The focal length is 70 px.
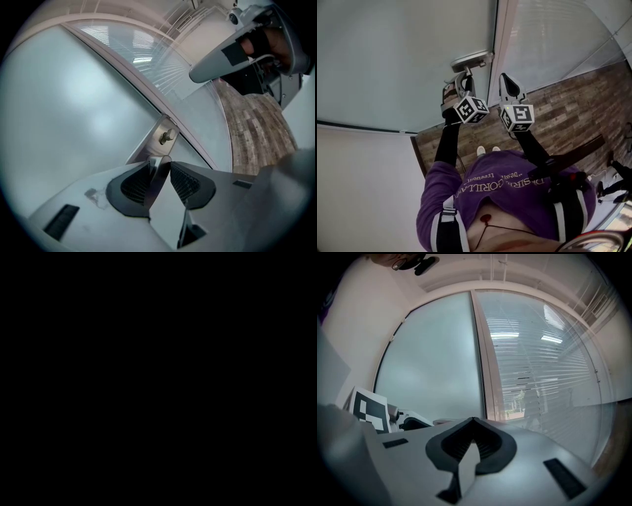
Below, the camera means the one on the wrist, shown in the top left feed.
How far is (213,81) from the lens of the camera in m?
2.859

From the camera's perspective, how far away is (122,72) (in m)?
0.176

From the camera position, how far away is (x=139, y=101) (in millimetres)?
197

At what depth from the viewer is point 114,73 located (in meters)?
0.177

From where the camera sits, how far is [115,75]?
7.00 inches

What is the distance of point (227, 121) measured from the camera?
1.125m
